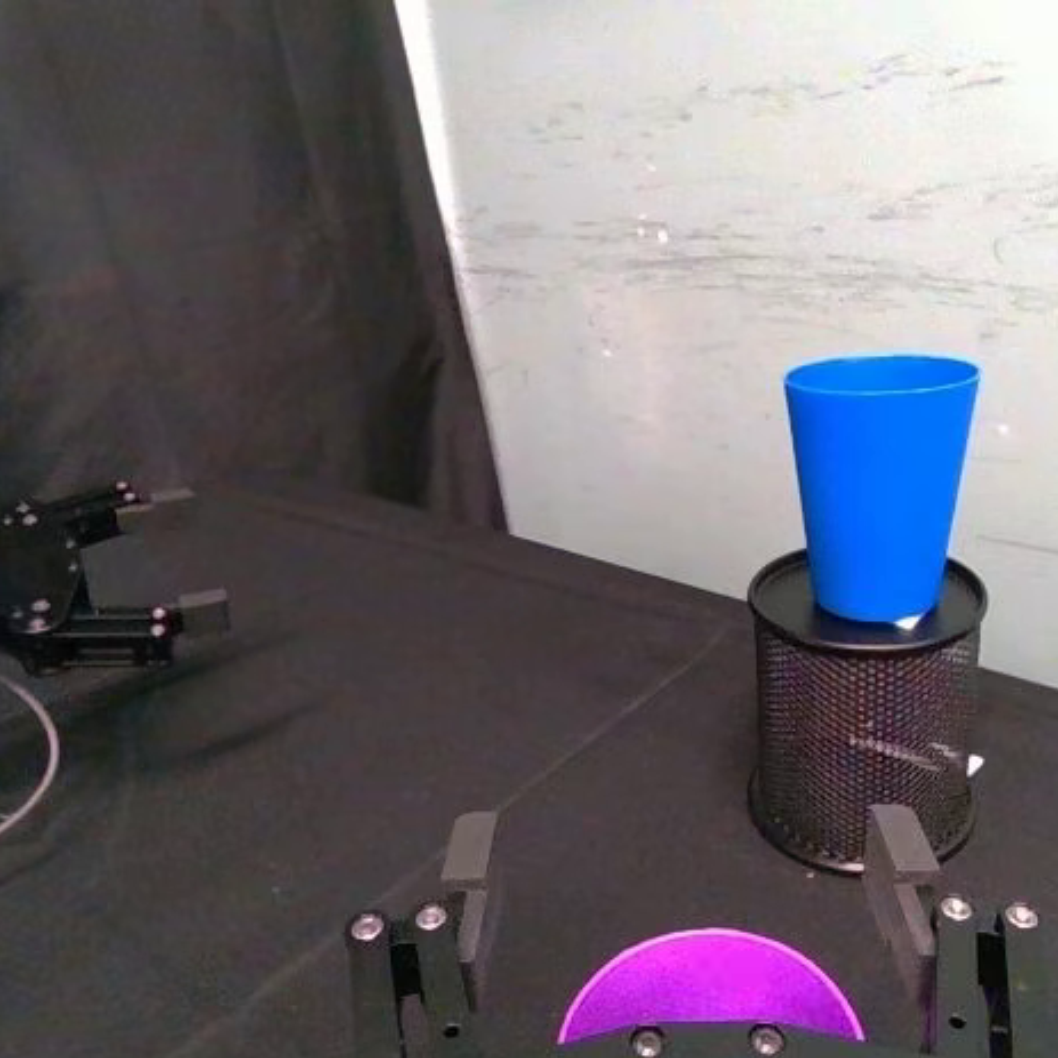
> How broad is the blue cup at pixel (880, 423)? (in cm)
roughly 4.9 cm
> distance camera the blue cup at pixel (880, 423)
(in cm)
roughly 27.4 cm
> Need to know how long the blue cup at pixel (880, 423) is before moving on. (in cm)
roughly 9.6 cm
